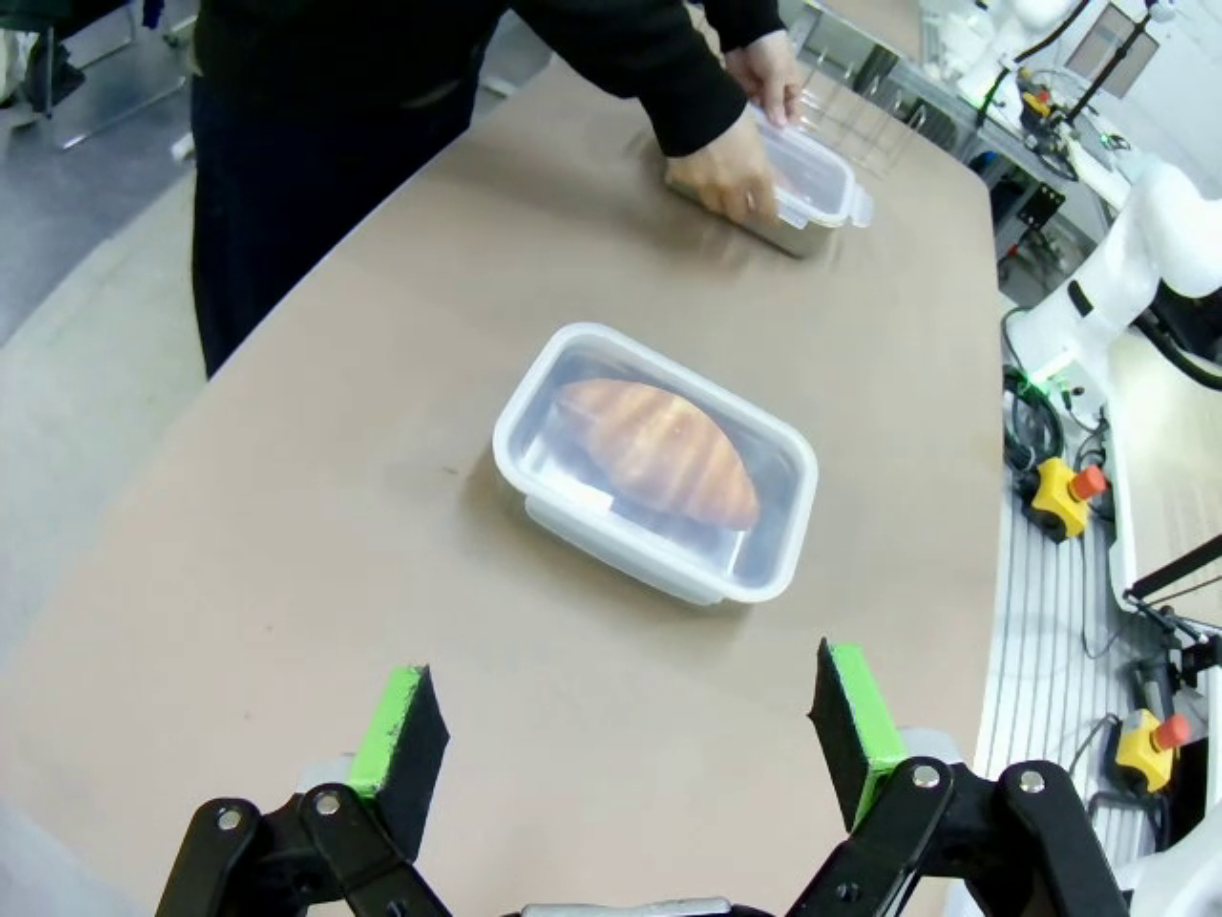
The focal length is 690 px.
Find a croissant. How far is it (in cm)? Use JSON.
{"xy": [669, 457], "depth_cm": 42.1}
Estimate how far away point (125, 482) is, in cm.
119.3
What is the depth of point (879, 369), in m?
0.601
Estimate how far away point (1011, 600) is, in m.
0.703
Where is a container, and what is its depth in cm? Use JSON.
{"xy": [587, 463], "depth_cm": 42.5}
